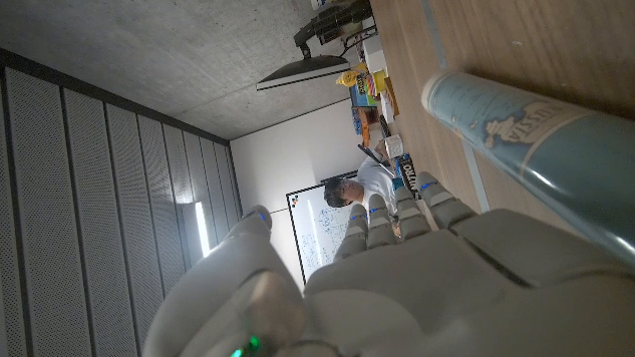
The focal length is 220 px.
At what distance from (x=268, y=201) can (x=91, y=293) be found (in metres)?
1.482

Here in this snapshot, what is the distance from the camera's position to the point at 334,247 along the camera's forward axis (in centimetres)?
197.8

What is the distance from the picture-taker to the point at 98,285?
3.696ft

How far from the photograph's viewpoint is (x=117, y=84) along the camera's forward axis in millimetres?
1427

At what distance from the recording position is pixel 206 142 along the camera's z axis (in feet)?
7.281

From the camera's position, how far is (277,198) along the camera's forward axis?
2394mm

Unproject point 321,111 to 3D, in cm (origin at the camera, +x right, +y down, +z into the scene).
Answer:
(4.2, -64.3, 238.0)

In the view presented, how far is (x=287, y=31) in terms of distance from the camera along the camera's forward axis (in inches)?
53.75

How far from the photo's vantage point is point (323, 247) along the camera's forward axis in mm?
2001

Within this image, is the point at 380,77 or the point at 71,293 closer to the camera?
the point at 380,77

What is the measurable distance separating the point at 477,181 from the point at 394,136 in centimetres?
61.3

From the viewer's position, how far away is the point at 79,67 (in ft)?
4.079

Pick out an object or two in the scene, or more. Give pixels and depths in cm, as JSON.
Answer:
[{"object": "box", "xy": [543, 148], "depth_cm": 10.1}]

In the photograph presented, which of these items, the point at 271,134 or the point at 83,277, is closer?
the point at 83,277

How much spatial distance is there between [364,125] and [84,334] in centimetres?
207.3

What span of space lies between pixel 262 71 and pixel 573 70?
5.731ft

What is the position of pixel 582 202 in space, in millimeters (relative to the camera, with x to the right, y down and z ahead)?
(101, 8, 84)

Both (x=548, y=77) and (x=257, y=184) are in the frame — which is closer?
(x=548, y=77)
